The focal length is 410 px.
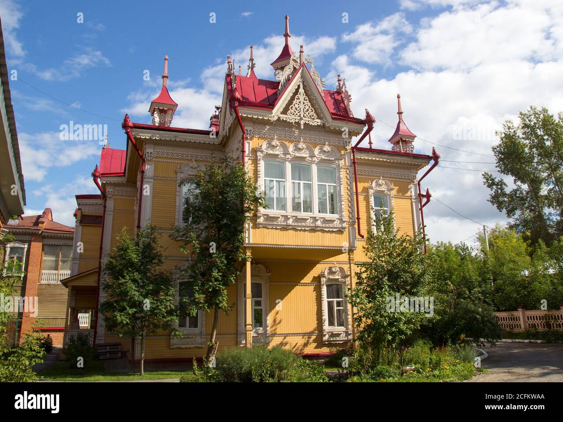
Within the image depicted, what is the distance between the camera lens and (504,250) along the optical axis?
30955 mm

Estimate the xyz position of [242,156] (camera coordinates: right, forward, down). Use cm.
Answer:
(-151, 1591, -211)

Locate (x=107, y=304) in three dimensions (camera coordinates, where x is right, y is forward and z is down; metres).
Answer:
(-6.02, 14.26, 3.24)

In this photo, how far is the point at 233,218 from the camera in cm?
1480

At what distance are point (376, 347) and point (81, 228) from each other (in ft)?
57.9

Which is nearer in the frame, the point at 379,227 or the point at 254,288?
the point at 379,227

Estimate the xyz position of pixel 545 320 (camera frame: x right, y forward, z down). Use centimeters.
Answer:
(1408, 2210, 584)

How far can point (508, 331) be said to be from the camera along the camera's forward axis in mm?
24456

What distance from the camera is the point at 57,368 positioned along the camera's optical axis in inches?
649

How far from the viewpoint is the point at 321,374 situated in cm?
1104

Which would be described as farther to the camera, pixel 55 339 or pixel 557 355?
pixel 55 339

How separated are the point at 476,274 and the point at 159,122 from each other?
2018cm

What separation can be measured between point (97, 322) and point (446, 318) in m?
15.1

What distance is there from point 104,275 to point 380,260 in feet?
37.0

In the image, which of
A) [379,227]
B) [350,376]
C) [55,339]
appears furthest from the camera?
[55,339]

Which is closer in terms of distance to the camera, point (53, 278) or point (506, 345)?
point (506, 345)

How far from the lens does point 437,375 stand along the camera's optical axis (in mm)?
11631

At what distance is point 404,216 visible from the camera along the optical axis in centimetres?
2097

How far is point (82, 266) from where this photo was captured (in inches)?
887

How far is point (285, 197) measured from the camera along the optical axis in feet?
53.1

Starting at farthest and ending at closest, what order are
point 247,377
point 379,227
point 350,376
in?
point 379,227 > point 350,376 > point 247,377

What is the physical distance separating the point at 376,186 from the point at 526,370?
10333mm

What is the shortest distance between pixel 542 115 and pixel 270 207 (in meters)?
26.5
